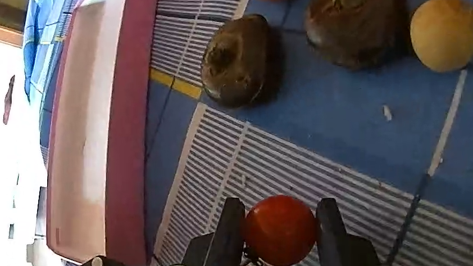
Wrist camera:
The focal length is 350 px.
Is the red fruit more than 50 mm wide, edge to edge?

No.

How much distance separates the camera from the red fruit?

103 mm.

